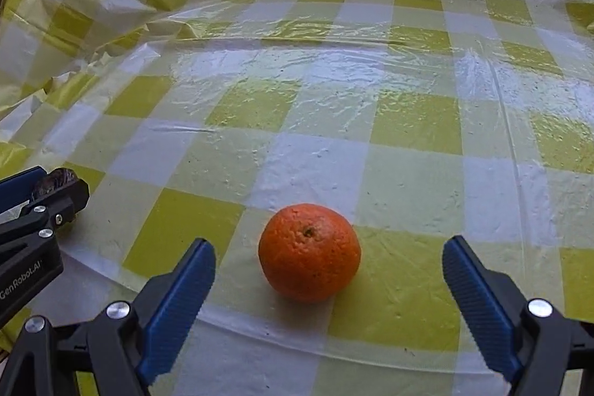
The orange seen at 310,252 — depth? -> Its depth is about 11.8 centimetres.
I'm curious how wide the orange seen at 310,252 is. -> roughly 4.0 centimetres
